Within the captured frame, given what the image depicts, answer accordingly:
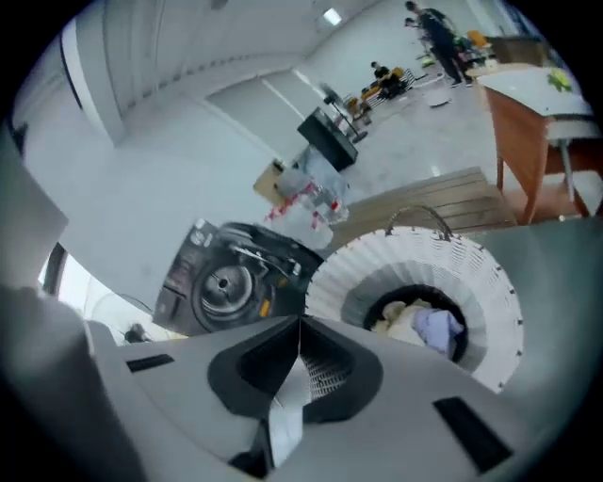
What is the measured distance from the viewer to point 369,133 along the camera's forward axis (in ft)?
7.635

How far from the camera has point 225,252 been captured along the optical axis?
27.84 inches

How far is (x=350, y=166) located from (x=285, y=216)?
1.803 metres

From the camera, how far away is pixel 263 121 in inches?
76.10

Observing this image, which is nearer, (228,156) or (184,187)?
(184,187)

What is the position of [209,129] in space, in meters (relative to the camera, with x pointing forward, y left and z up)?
(1.296, 1.156, 1.430)

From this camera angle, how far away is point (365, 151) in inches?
82.43

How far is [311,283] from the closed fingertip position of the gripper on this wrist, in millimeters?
305

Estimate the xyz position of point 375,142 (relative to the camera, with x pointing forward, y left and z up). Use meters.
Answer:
(1.978, -1.255, 1.742)

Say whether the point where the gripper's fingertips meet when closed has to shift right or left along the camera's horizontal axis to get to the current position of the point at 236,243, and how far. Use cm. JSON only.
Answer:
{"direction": "left", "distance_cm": 20.8}

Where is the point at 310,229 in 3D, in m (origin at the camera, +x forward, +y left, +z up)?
(1.168, -0.067, 0.121)

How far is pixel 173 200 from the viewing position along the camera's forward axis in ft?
3.588

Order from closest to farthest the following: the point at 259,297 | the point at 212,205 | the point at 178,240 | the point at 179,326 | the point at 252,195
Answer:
the point at 179,326 < the point at 259,297 < the point at 178,240 < the point at 212,205 < the point at 252,195

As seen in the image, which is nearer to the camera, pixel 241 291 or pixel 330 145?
pixel 241 291

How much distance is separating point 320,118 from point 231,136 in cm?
135.9

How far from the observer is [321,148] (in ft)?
6.981

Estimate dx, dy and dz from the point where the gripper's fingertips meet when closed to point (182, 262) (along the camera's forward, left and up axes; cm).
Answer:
(46.2, 57.8, -3.6)

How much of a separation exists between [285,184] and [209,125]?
129.3 centimetres

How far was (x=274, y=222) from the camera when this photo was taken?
1.261 m

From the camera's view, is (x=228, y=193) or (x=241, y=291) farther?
(x=228, y=193)

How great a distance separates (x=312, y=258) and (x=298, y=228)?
0.764 metres

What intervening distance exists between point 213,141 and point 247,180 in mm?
665

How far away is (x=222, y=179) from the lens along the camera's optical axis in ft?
4.626

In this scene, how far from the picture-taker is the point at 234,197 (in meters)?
1.484

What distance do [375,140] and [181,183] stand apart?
295.0 cm

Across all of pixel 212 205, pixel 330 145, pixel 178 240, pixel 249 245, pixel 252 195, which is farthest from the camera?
pixel 330 145

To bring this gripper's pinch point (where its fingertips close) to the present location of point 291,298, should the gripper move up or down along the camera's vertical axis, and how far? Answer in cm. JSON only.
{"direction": "down", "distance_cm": 30.9}
